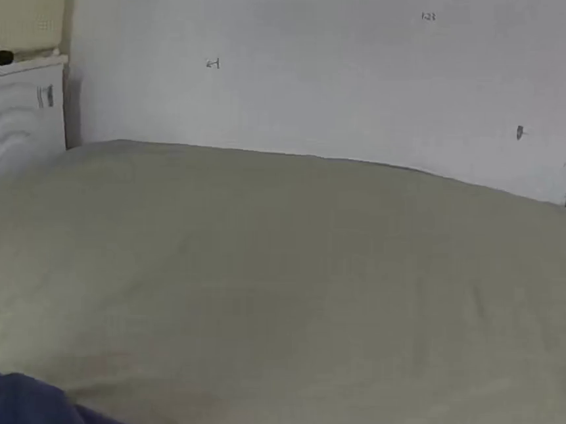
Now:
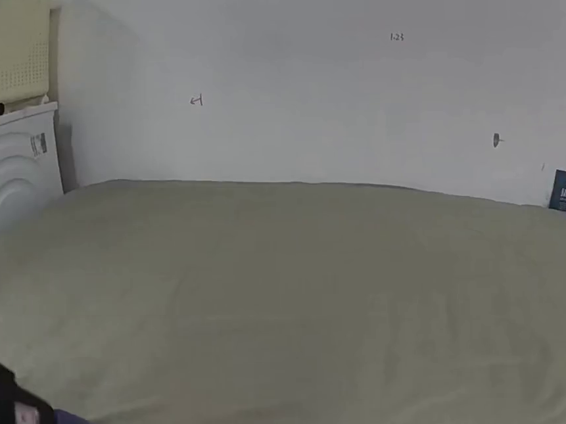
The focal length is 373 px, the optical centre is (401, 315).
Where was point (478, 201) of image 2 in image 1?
[496, 193]
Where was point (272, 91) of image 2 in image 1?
[293, 61]
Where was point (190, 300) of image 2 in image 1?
[191, 263]
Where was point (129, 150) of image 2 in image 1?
[138, 111]
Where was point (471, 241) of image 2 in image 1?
[493, 230]
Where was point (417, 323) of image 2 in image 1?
[444, 309]
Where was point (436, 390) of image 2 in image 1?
[467, 382]
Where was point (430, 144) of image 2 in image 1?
[451, 130]
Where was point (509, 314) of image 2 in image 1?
[538, 308]
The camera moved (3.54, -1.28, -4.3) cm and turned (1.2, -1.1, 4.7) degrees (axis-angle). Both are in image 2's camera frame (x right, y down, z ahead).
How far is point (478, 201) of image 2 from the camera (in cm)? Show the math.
Same point in image 1: (496, 193)
Lens distortion: too large to triangulate
Depth ≈ 104.4 cm
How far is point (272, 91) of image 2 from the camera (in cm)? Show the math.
Same point in image 1: (293, 61)
Lens distortion: too large to triangulate
Depth ≈ 96.9 cm
